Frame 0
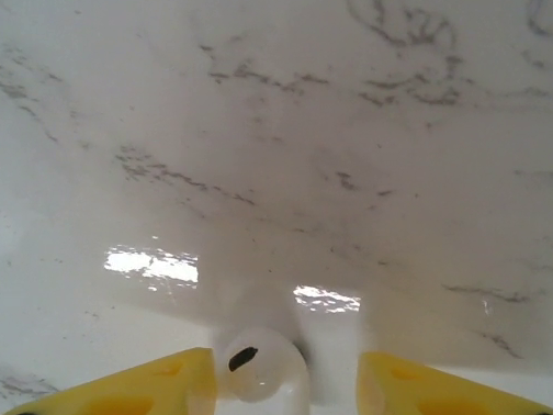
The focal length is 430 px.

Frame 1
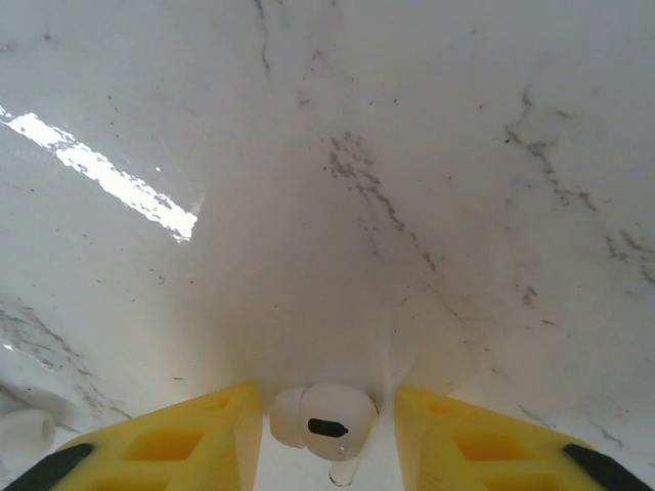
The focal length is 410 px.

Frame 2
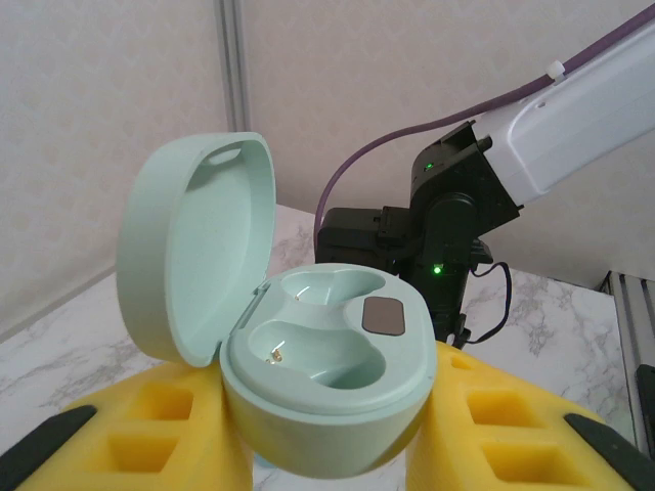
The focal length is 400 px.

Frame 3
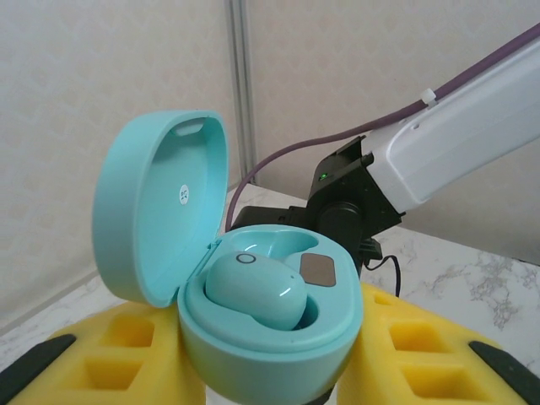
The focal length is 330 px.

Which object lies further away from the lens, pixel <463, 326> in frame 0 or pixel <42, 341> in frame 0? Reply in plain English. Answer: Of pixel <463, 326> in frame 0 and pixel <42, 341> in frame 0, the more distant from the viewpoint is pixel <42, 341> in frame 0.
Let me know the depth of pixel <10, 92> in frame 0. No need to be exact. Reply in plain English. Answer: The camera is separated from pixel <10, 92> in frame 0 by 91 millimetres.
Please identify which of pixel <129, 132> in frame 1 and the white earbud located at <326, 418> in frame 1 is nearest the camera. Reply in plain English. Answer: Looking at pixel <129, 132> in frame 1 and the white earbud located at <326, 418> in frame 1, the camera sits closer to pixel <129, 132> in frame 1.
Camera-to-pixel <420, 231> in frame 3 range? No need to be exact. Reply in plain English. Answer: The distance from the camera to pixel <420, 231> in frame 3 comes out to 732 millimetres.
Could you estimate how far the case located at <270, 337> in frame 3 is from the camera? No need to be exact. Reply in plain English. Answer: The z-distance from the camera to the case located at <270, 337> in frame 3 is 55 millimetres.
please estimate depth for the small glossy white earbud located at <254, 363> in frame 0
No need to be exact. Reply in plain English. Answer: From where the picture was taken, the small glossy white earbud located at <254, 363> in frame 0 is about 93 millimetres away.
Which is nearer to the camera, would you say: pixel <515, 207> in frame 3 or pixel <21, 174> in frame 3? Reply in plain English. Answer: In the depth comparison of pixel <515, 207> in frame 3 and pixel <21, 174> in frame 3, the closer one is pixel <21, 174> in frame 3.
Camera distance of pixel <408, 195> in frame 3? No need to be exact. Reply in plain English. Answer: Along the camera's viewing axis, pixel <408, 195> in frame 3 is 237 millimetres out.
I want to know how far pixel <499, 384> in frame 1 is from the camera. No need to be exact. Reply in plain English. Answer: The distance from the camera to pixel <499, 384> in frame 1 comes out to 88 millimetres.
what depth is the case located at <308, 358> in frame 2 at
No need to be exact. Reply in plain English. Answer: From the lens, the case located at <308, 358> in frame 2 is about 75 millimetres away.
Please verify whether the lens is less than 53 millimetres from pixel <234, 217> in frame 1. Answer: No.
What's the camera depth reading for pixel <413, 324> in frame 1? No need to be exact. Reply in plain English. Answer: The range from the camera to pixel <413, 324> in frame 1 is 81 millimetres.
